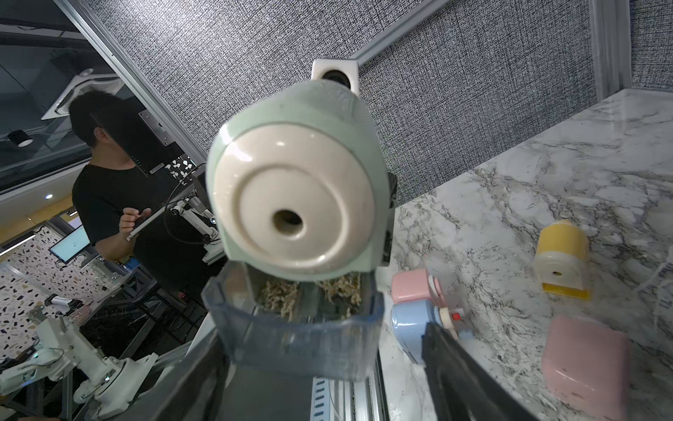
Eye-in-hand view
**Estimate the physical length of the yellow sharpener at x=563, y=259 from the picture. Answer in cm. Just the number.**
10.0

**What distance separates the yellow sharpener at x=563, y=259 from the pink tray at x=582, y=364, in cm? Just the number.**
11.6

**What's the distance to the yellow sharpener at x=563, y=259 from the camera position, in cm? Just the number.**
29.3

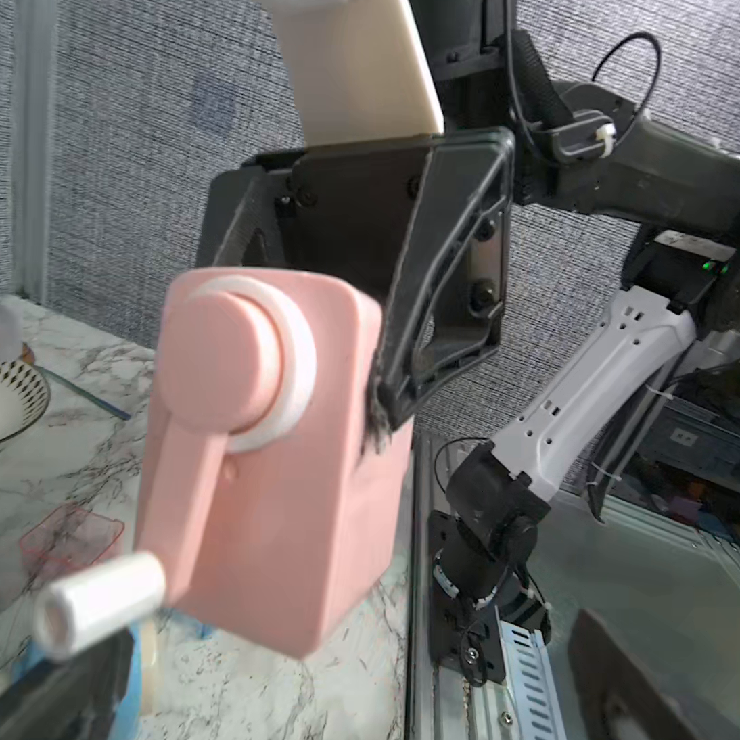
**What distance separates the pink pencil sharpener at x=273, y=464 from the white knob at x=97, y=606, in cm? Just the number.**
3.7

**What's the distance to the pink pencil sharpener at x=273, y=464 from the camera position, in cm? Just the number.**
9.4

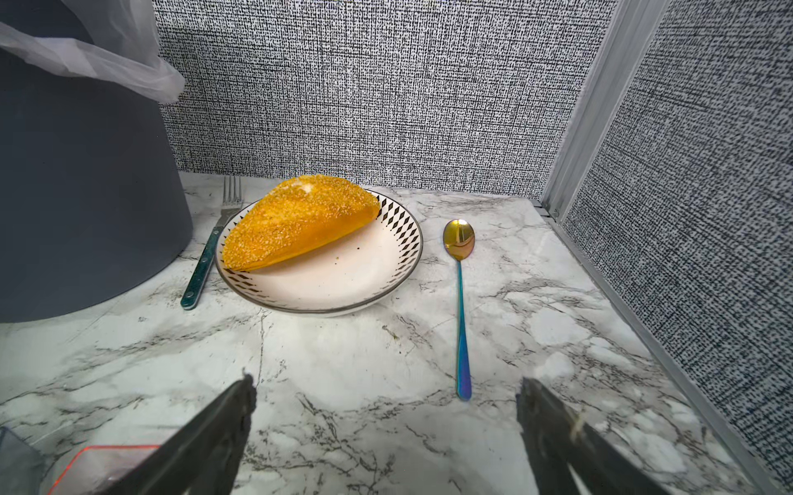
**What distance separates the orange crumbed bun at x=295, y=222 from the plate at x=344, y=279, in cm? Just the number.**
7.5

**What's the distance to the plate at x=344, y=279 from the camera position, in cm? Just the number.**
28.7

